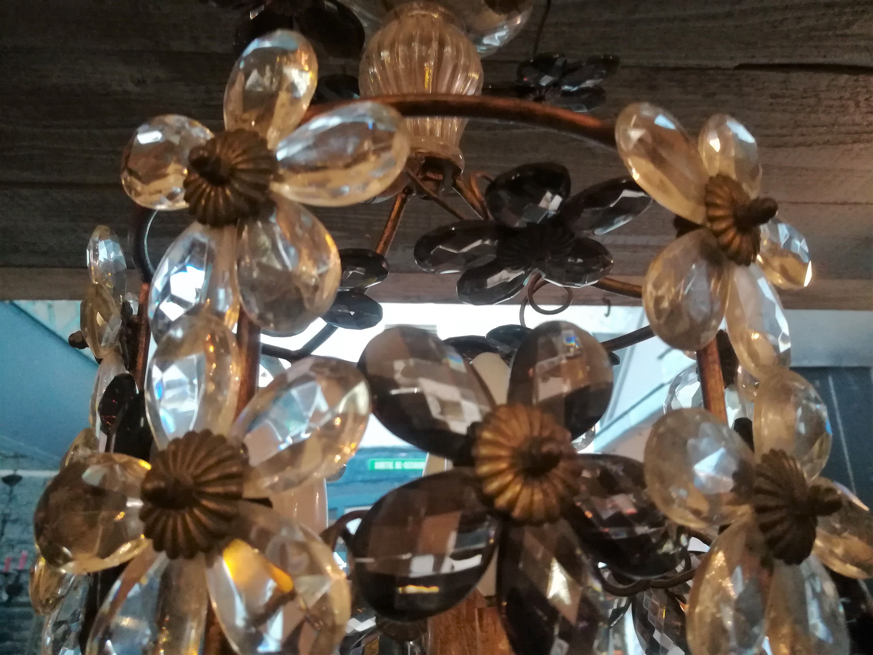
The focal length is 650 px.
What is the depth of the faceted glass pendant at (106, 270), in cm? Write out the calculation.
Edge pixels: (100, 225), (117, 307)
Real size ≈ 5.8 cm
Apparent size = √((117 - 100)² + (307 - 225)²) = 84 px
Distance from the camera = focal length · real size / apparent size = 650 · 5.8 / 84 = 44.9 cm
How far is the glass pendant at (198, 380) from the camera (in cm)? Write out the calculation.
Edge pixels: (185, 315), (185, 433)
Real size ≈ 4.7 cm
Apparent size = 433 - 315 = 118 px
Distance from the camera = focal length · real size / apparent size = 650 · 4.7 / 118 = 25.9 cm
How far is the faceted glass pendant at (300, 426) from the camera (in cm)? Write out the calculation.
Edge pixels: (300, 360), (300, 486)
Real size ≈ 4.6 cm
Apparent size = 486 - 360 = 126 px
Distance from the camera = focal length · real size / apparent size = 650 · 4.6 / 126 = 23.7 cm
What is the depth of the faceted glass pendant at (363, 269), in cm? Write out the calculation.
Edge pixels: (341, 268), (388, 268)
Real size ≈ 3.7 cm
Apparent size = 388 - 341 = 47 px
Distance from the camera = focal length · real size / apparent size = 650 · 3.7 / 47 = 51.2 cm
